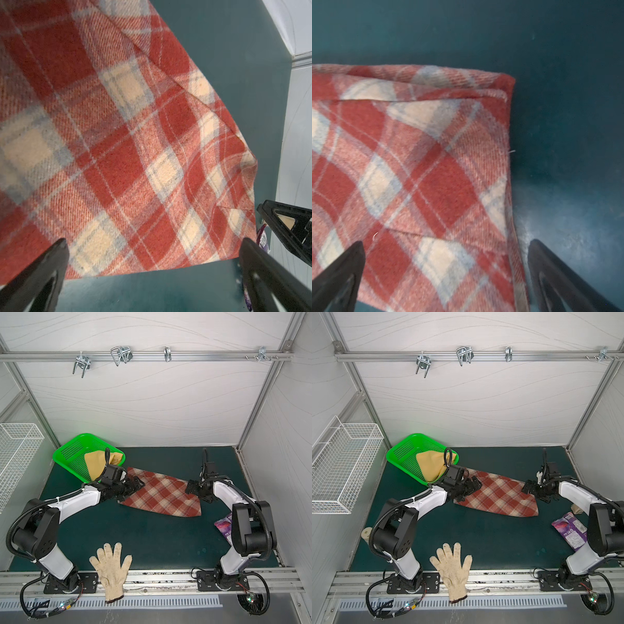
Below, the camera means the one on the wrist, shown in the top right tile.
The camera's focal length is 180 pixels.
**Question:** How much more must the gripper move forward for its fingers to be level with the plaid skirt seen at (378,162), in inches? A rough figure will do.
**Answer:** 3 in

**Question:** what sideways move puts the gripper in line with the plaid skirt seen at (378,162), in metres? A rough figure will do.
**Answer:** 0.06 m left

